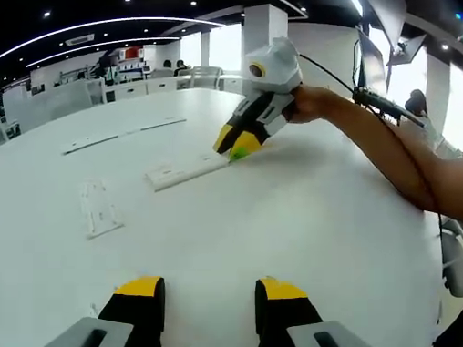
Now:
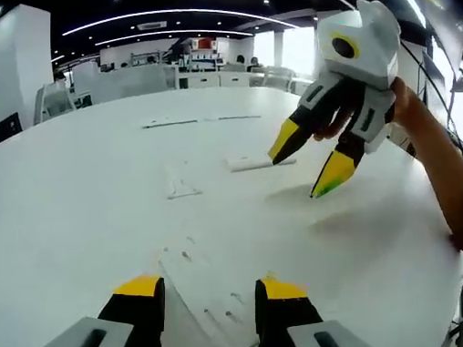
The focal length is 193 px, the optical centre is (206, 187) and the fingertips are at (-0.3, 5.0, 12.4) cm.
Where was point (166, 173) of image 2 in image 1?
[81, 202]
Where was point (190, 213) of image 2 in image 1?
[113, 252]
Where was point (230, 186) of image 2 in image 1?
[155, 208]
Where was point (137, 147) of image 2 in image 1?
[58, 178]
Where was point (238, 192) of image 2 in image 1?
[165, 215]
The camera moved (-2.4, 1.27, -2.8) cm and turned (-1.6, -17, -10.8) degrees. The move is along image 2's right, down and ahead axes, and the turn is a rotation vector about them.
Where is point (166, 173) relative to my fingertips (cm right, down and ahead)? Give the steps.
Same point in image 1: (81, 202)
Lens distortion: too large to triangulate
Depth by eye ≈ 24.5 cm
Right of the camera ≈ -5.2 cm
Down from the camera ≈ -1.9 cm
Offset = (right, down, depth) − fingertips = (-5.2, -1.9, 24.5) − (-0.3, 5.0, 12.4) = (-4.9, -6.9, 12.1) cm
Between the fingers? no
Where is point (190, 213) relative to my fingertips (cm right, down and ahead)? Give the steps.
Same point in image 1: (113, 252)
Lens distortion: too large to triangulate
Depth by eye ≈ 18.7 cm
Right of the camera = (x − centre x) × depth / focal length = (190 − 206) × 18.7 / 193 = -1.6 cm
Down from the camera = (y − centre y) × depth / focal length = (213 − 187) × 18.7 / 193 = 2.5 cm
Offset = (right, down, depth) − fingertips = (-1.6, 2.5, 18.7) − (-0.3, 5.0, 12.4) = (-1.3, -2.5, 6.3) cm
Between the fingers? no
